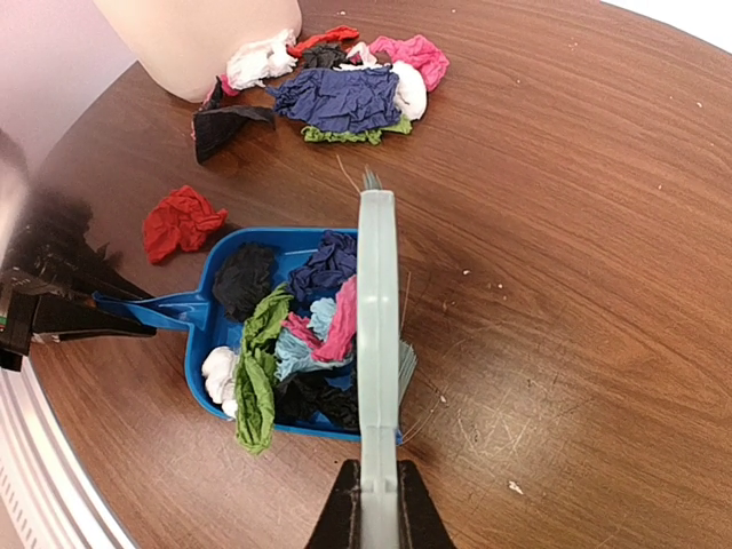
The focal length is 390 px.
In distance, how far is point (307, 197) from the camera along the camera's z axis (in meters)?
0.277

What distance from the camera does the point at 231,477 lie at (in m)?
0.197

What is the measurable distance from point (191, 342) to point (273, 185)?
0.475 ft

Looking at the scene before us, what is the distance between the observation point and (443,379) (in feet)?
0.658

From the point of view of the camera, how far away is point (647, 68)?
10.88 inches

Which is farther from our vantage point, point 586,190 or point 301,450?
point 586,190

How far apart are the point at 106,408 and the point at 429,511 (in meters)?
0.274

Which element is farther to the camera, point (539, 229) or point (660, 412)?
point (539, 229)

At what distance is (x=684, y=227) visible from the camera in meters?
0.204

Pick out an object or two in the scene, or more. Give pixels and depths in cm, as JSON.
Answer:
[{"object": "pale green hand brush", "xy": [379, 332], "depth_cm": 8.8}, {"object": "red scrap", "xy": [181, 221], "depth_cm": 28.0}]

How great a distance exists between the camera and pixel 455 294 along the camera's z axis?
22.1 centimetres

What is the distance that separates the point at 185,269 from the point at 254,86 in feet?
0.711

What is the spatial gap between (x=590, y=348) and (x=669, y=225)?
110mm

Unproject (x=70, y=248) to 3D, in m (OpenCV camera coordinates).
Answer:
(-0.104, -0.008, 0.106)

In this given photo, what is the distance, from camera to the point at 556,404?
181 millimetres

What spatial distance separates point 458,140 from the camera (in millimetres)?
273

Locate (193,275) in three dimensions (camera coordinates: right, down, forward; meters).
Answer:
(-0.132, 0.002, 0.269)

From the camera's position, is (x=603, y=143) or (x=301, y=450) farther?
(x=603, y=143)
